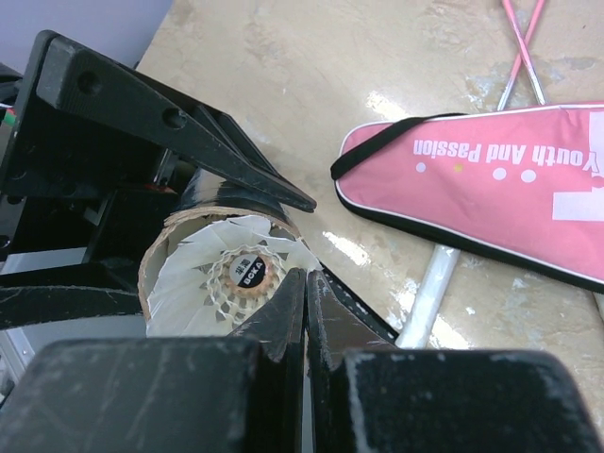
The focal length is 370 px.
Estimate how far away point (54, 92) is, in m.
0.121
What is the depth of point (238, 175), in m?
0.170
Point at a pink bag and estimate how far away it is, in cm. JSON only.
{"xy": [504, 186], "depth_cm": 34.7}
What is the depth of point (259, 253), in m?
0.150
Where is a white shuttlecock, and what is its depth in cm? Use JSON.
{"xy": [225, 269], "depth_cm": 14.8}
